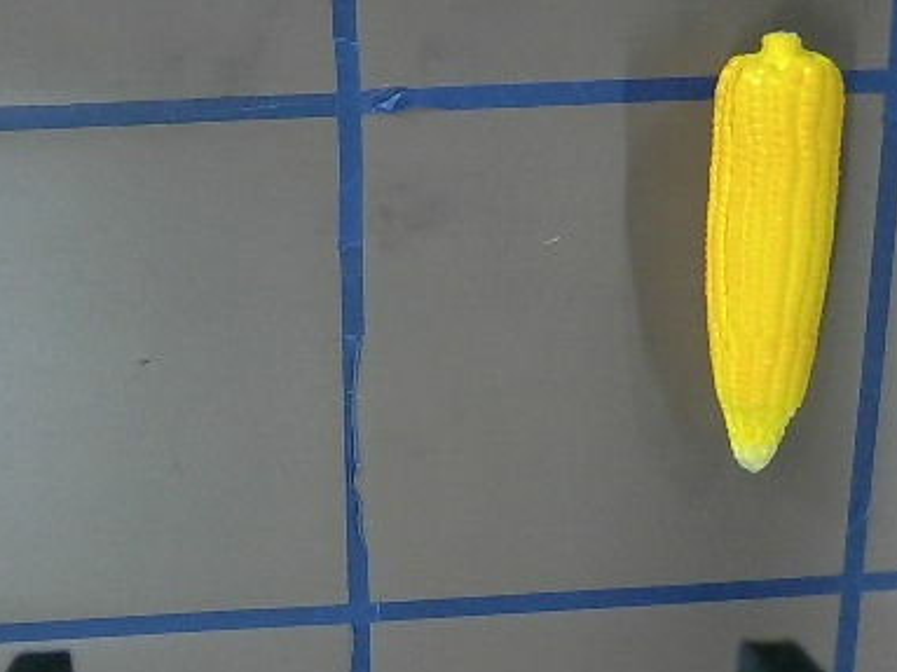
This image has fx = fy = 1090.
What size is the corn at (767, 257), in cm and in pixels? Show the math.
Physical size ~ 18.8 cm
Edge pixels: (753, 471), (783, 35)
Size in the image = sqrt((783 - 753)**2 + (471 - 35)**2) = 437 px
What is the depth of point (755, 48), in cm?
46.2
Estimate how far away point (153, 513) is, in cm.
49.9
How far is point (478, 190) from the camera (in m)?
0.471
